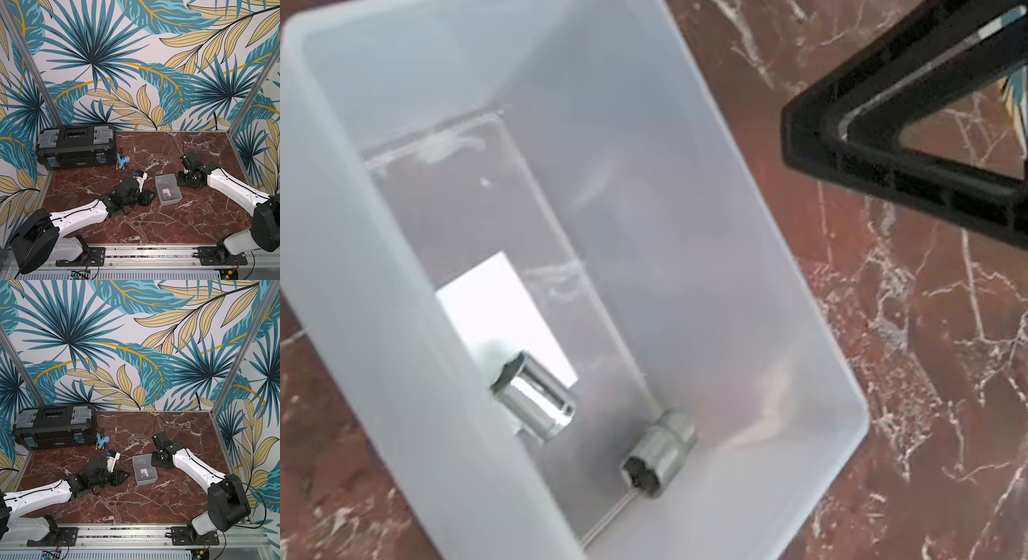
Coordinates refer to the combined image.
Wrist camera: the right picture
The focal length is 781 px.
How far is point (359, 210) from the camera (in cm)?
14.5
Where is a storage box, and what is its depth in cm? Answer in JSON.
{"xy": [613, 120], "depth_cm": 23.5}
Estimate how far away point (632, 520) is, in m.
0.24
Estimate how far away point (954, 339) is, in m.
0.42
